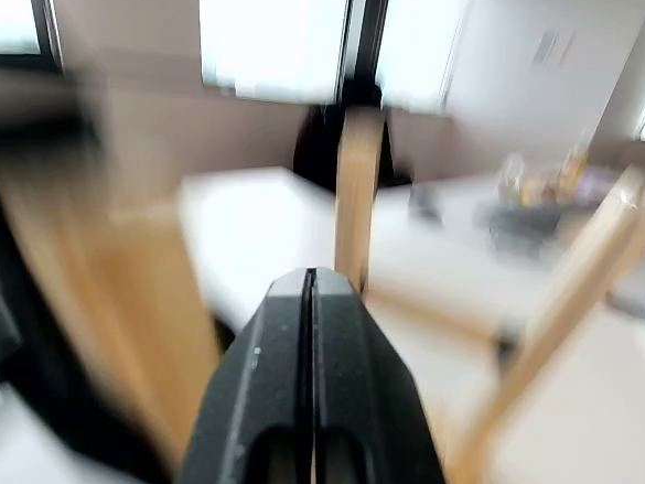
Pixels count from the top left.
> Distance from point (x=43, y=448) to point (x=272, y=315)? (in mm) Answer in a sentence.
The estimated distance from point (x=43, y=448) to point (x=272, y=315) is 326 mm.
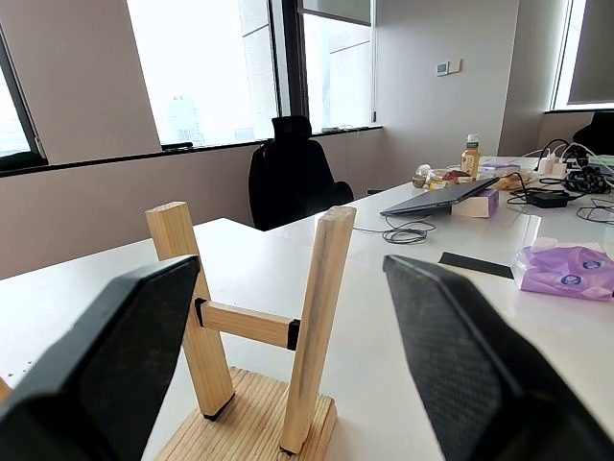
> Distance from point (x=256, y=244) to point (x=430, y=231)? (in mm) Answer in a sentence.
The estimated distance from point (x=256, y=244) to point (x=430, y=231) is 463 mm.
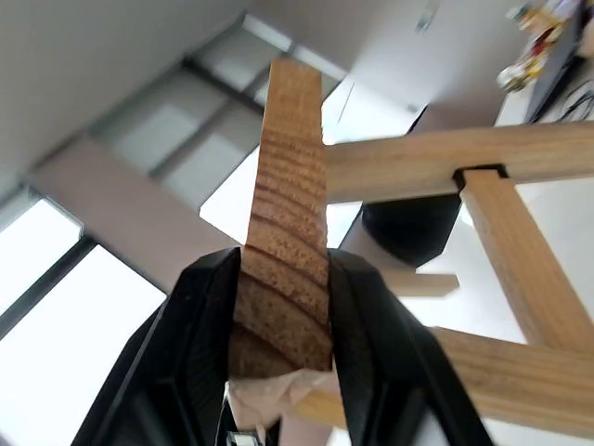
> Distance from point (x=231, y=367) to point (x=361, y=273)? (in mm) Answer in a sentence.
The estimated distance from point (x=231, y=367) to point (x=361, y=273) is 44 mm.
